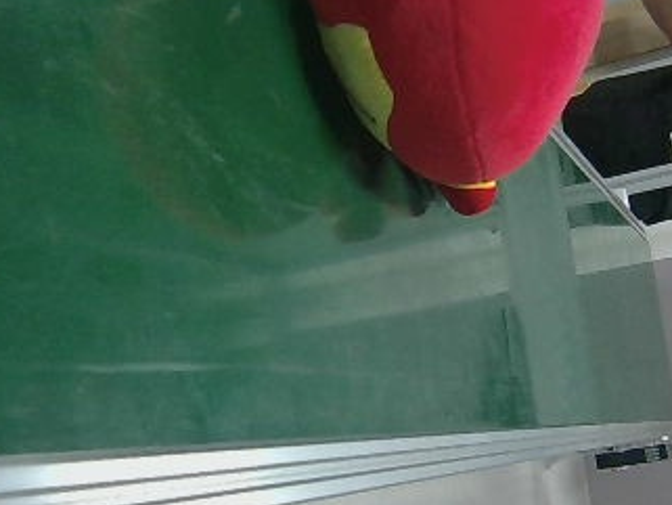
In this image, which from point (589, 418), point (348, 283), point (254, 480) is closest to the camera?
point (254, 480)

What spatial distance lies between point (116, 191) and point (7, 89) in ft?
0.130

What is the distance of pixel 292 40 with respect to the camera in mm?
368

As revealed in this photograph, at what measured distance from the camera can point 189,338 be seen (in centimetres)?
26.1

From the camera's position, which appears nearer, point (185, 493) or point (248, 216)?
point (185, 493)

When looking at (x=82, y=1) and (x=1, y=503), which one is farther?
(x=82, y=1)

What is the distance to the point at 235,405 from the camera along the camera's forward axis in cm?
27.5

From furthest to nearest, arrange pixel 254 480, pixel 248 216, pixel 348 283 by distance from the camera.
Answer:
1. pixel 348 283
2. pixel 248 216
3. pixel 254 480

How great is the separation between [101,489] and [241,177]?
123 millimetres

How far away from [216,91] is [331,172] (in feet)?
0.263

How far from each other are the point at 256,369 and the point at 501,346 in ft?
0.974

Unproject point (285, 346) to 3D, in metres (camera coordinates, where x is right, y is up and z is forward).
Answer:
(-0.016, -0.030, 0.311)

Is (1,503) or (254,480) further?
(254,480)

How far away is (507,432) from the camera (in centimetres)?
53.4

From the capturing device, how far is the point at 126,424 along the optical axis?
229mm

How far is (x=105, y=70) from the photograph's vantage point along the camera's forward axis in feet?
0.829

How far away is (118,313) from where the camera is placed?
0.235 metres

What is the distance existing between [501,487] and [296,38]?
0.911 metres

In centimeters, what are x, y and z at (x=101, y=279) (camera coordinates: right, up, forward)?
(-5.6, -0.7, 23.2)

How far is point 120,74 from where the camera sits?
0.259 meters

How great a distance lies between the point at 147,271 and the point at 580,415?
1.827 ft

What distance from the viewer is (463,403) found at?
18.60 inches

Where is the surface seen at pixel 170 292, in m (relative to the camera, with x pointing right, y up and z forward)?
(-0.044, -0.011, 0.257)
